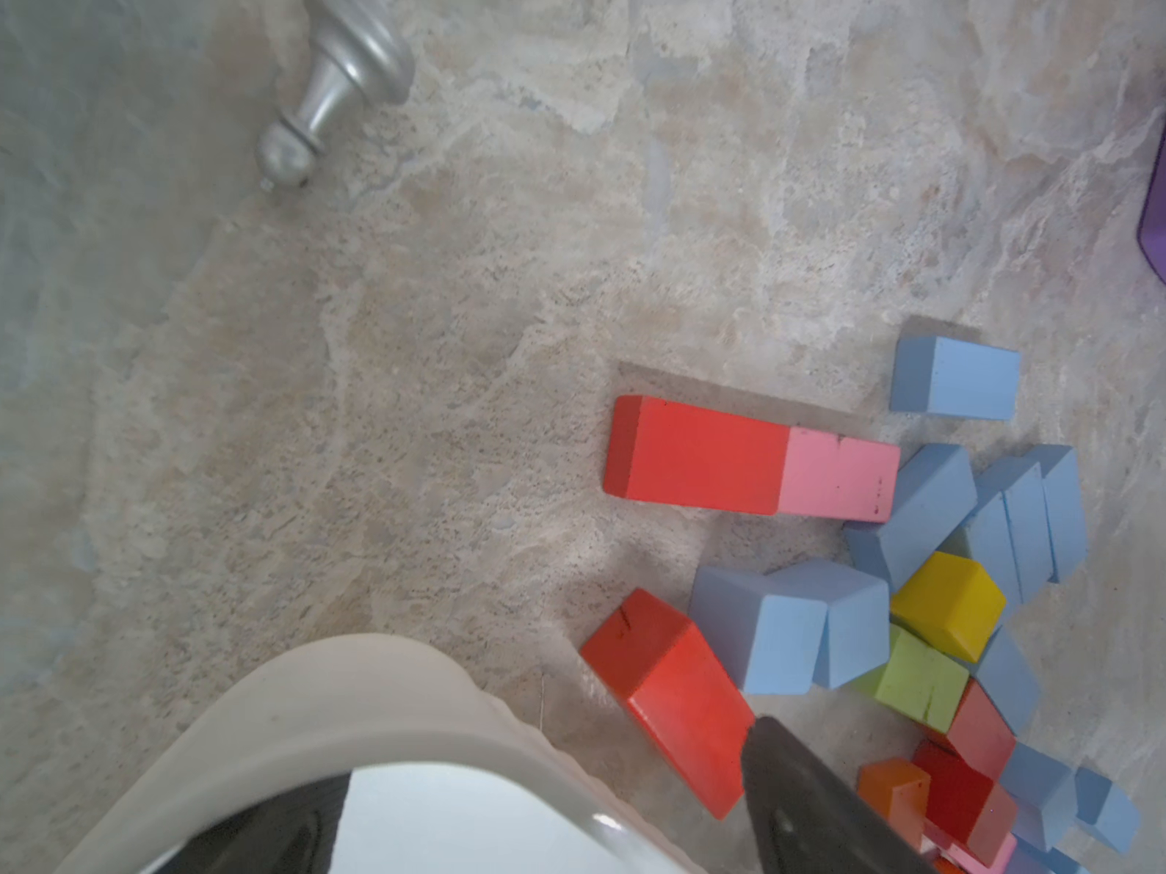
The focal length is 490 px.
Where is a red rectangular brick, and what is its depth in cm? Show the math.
Pixel: (672, 709)
Opposite edges: (644, 733), (723, 668)
Size in pixels = sqrt((723 - 644)^2 + (733 - 668)^2) = 102 px
Real size: about 2.9 cm
Distance from the camera = focal length * real size / size in pixels = 490 * 2.9 / 102 = 13.9 cm
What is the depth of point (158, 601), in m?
0.11
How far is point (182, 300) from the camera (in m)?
0.11
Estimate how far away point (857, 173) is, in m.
0.18
